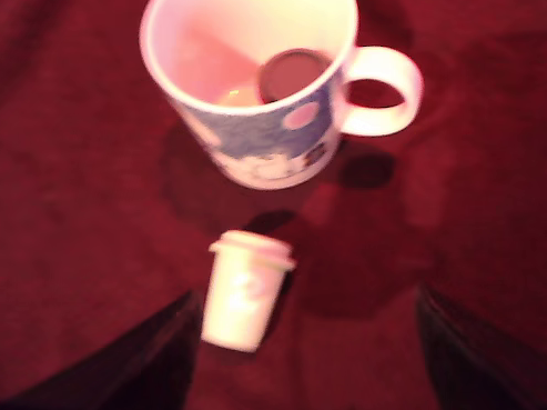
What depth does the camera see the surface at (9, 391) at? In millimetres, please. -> around 228 millimetres
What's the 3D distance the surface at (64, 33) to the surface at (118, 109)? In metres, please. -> around 0.069 metres
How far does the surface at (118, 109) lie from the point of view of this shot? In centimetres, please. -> around 28.0 centimetres
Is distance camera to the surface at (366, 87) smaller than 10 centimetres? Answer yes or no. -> no
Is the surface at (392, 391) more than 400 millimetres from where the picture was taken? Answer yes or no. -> no
